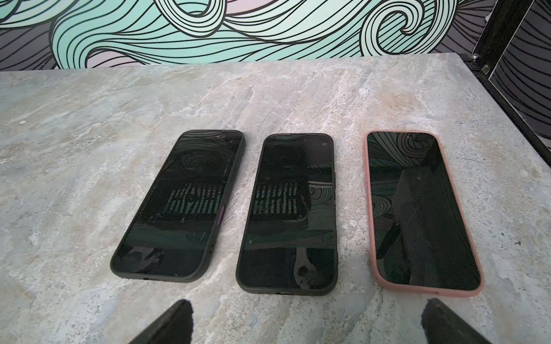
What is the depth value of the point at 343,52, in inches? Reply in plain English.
Estimated at 15.7 inches.
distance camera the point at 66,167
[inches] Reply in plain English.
It's roughly 11.2 inches from the lens.
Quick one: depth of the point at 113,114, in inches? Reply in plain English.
That's 13.4 inches.
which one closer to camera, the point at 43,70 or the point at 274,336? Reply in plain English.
Looks like the point at 274,336.
